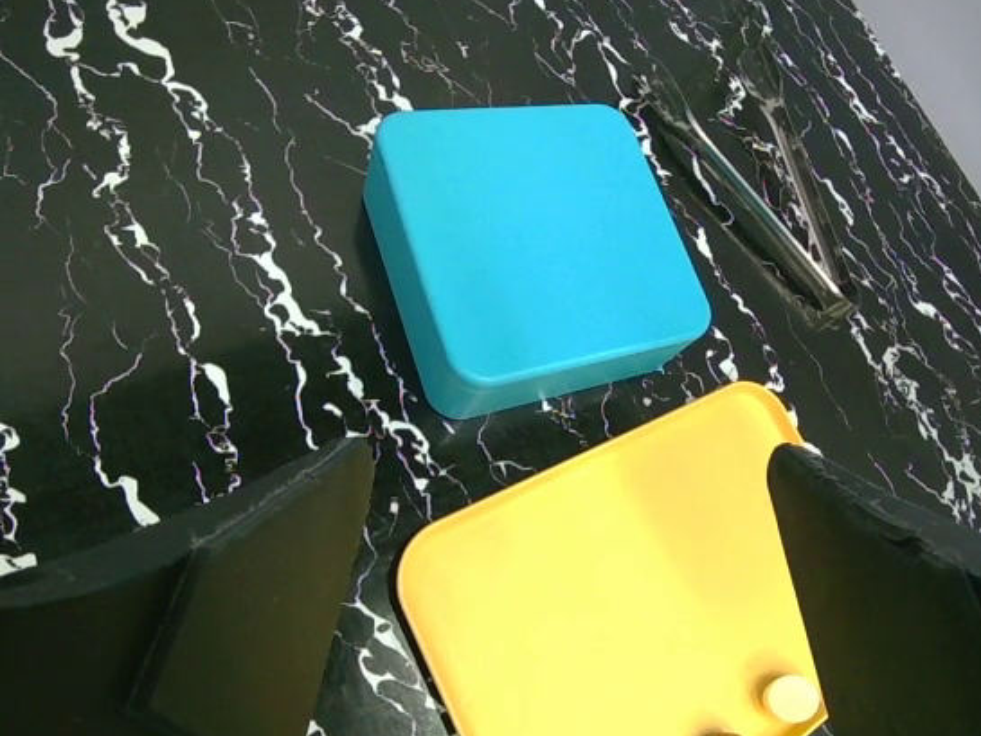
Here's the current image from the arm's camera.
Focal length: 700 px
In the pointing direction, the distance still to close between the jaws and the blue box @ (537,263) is 9.5 in.
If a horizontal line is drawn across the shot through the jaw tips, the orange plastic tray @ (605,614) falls below it.
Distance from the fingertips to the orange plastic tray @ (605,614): 12.0 in.
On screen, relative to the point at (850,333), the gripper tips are lower.
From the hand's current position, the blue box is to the left.
